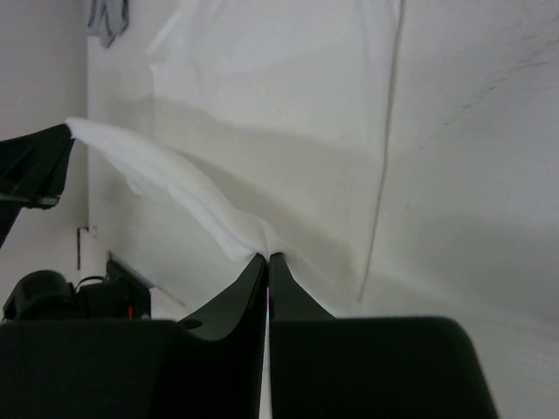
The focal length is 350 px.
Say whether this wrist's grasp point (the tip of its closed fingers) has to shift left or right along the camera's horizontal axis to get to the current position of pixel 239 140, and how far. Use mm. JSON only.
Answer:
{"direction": "left", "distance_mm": 31}

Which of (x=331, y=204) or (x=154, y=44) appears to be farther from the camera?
(x=154, y=44)

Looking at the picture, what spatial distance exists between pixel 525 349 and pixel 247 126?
0.234 m

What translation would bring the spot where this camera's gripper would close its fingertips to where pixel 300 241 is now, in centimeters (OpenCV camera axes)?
(1.9, 0.1, 9.9)

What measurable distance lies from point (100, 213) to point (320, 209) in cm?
51.6

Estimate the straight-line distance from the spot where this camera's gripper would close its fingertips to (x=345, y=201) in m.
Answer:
0.087

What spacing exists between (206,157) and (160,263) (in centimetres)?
17.1

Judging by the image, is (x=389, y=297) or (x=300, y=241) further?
(x=300, y=241)

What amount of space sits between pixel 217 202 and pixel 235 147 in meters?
0.125

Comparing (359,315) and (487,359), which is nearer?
(487,359)

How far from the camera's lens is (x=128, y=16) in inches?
18.37

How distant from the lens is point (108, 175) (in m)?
0.563

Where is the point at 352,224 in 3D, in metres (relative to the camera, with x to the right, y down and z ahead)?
(0.045, 0.008, 0.215)

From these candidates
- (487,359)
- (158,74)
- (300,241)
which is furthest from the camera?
(158,74)

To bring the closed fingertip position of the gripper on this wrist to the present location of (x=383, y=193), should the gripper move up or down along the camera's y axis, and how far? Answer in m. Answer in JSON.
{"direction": "up", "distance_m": 0.030}

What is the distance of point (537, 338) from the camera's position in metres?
0.147

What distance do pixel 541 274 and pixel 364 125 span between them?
116mm

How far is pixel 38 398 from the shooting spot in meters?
0.029

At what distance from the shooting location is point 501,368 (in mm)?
158

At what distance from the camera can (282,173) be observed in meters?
0.259

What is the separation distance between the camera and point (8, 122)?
2.104 feet

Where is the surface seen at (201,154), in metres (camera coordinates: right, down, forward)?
(-0.080, -0.059, 0.344)

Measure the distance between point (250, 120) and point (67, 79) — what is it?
614 mm

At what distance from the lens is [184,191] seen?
20.2 centimetres

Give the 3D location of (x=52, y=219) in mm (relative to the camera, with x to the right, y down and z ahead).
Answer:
(-478, 14, 712)

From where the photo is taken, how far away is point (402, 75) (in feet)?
0.609

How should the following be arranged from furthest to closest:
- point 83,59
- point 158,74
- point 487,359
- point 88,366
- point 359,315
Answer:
1. point 83,59
2. point 158,74
3. point 359,315
4. point 487,359
5. point 88,366
